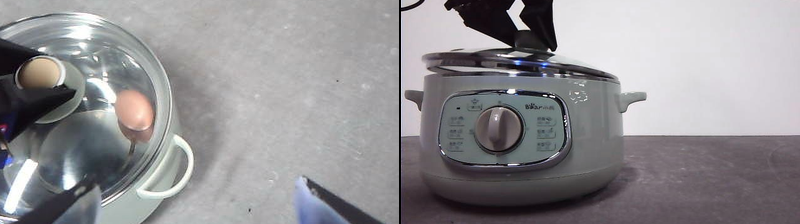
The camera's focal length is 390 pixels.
left-right and up-down from the gripper axis to the pot seen at 123,220: left by 7.8 cm, down by 18.5 cm
end effector advance needed to reach the pot seen at 123,220: 22.8 cm
